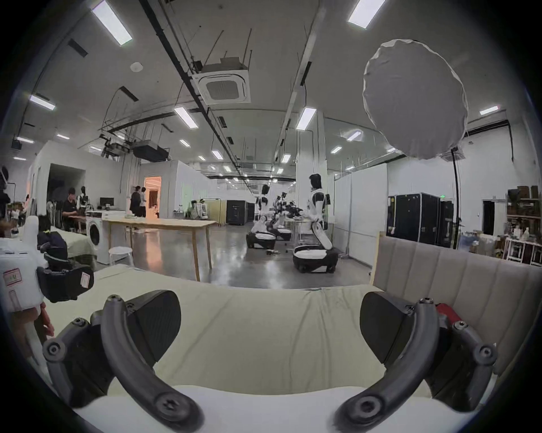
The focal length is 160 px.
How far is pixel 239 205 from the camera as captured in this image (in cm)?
813.4

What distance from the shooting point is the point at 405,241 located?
0.672 m

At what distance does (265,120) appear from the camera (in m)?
6.474

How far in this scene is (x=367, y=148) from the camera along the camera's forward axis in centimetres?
737.6

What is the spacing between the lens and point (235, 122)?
6.642m

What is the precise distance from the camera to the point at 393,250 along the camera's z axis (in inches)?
29.46

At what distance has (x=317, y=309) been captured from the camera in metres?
0.694

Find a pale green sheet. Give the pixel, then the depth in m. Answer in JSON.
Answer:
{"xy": [264, 331], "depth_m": 0.531}

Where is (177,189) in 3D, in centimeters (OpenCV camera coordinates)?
(-417.5, -121.6, 626.2)

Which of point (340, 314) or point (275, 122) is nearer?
point (340, 314)

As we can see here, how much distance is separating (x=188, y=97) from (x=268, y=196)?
4.582 meters

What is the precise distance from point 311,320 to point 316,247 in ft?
6.535

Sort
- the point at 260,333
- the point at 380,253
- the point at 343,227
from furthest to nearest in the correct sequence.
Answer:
1. the point at 343,227
2. the point at 380,253
3. the point at 260,333

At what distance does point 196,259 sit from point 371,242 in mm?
2692

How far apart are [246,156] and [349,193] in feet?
23.431

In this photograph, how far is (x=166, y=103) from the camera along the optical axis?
4291 millimetres

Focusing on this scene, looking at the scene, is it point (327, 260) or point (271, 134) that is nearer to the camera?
point (327, 260)

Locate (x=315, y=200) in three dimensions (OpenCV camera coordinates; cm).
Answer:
(65.4, -24.4, 228.1)
